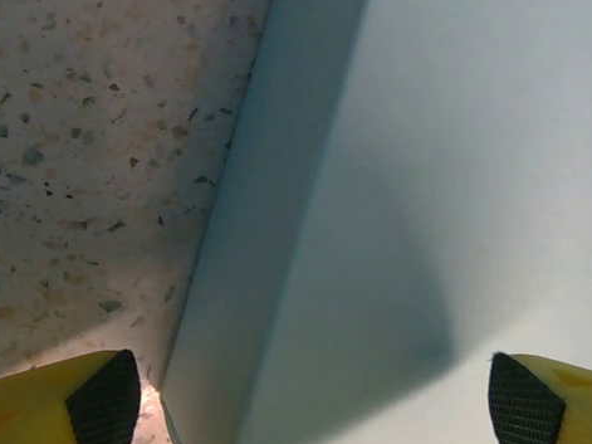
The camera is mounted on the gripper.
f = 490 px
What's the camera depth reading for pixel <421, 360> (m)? 0.096 m or so.
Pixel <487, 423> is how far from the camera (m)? Somewhere near 0.106 m.
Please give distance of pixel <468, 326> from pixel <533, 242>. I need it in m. Looks like 0.023 m.
